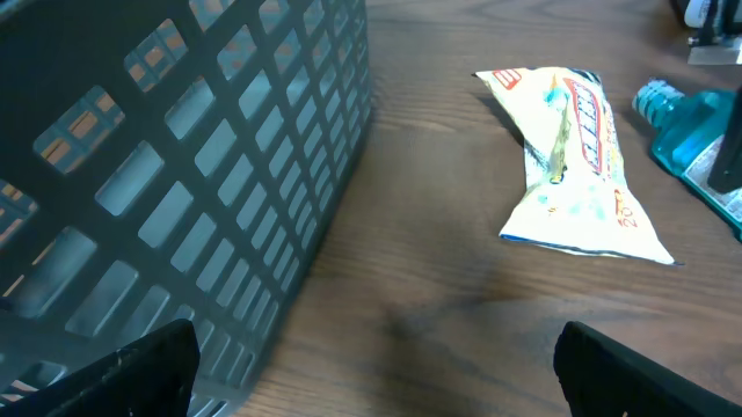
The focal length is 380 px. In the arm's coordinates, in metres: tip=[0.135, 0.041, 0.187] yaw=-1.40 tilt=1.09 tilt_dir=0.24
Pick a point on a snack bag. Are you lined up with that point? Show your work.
Snack bag: pixel (577, 214)
Spot straight below the gripper: below the image
Gap right in the image ≈ 0.138 m
Gap up in the image ≈ 0.139 m
Image right, in the arm's axes = (cos(yaw), sin(yaw)) = (cos(-1.40), sin(-1.40)) = (0.170, -0.985)
Image up, in the arm's axes = (-sin(yaw), cos(yaw)) = (0.985, 0.170)
Move = gap right · image right + gap up · image up = 0.138 · (0.170, -0.985) + 0.139 · (0.985, 0.170) = (0.160, -0.112) m
Target = tip + move = (0.135, 0.041) + (0.160, -0.112) = (0.295, -0.071) m
Distance to move = √(0.160² + (-0.112)²) = 0.195 m
Lined up (within 0.02 m)? 0.195 ≥ 0.02, so no
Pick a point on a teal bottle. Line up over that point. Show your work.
Teal bottle: pixel (689, 119)
Spot straight below the gripper: below the image
Gap right in the image ≈ 0.246 m
Gap up in the image ≈ 0.216 m
Image right, in the arm's axes = (cos(yaw), sin(yaw)) = (cos(-1.40), sin(-1.40)) = (0.170, -0.985)
Image up, in the arm's axes = (-sin(yaw), cos(yaw)) = (0.985, 0.170)
Move = gap right · image right + gap up · image up = 0.246 · (0.170, -0.985) + 0.216 · (0.985, 0.170) = (0.255, -0.206) m
Target = tip + move = (0.135, 0.041) + (0.255, -0.206) = (0.390, -0.165) m
Distance to move = √(0.255² + (-0.206)²) = 0.328 m
Lined up before the move (within 0.02 m)? 0.328 ≥ 0.02, so no
